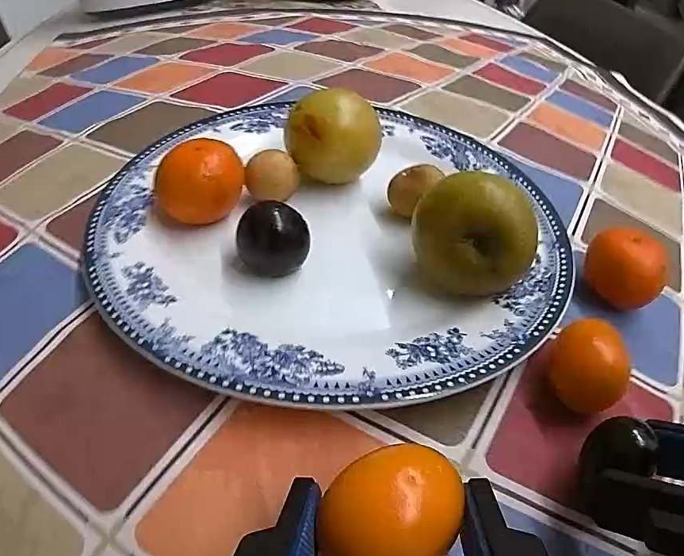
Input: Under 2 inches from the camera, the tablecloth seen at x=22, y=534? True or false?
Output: False.
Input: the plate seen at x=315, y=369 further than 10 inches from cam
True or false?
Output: False.
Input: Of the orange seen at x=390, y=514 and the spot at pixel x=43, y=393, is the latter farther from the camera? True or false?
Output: True.
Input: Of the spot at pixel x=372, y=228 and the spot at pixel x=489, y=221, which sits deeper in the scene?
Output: The spot at pixel x=372, y=228.
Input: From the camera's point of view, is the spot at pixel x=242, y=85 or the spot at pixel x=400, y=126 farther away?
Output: The spot at pixel x=242, y=85.
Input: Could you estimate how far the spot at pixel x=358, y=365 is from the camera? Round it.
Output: 6 inches.
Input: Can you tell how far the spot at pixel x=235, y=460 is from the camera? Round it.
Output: 5 inches.
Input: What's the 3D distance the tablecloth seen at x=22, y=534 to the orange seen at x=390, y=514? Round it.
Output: 4 inches.
